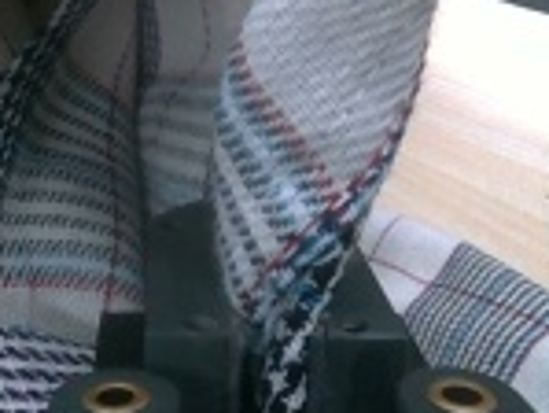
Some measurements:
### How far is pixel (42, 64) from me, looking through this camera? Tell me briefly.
About 0.14 metres.

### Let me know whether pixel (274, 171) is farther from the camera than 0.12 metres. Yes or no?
no

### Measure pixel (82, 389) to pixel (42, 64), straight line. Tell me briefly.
0.09 metres

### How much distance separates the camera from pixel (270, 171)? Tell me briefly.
Roughly 0.09 metres from the viewpoint.

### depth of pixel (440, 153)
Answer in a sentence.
Pixel (440, 153) sits about 0.28 metres away.

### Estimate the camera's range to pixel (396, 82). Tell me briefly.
Close to 0.09 metres.

